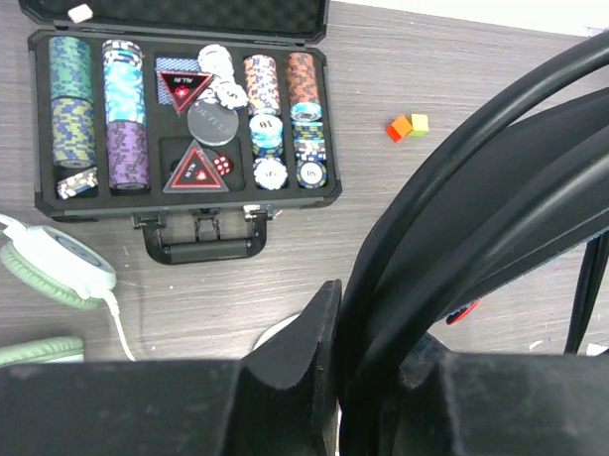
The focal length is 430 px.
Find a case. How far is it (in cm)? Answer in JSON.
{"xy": [271, 27], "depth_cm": 54.8}
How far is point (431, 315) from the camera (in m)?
0.08
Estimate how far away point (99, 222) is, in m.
0.50
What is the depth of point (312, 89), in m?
0.55
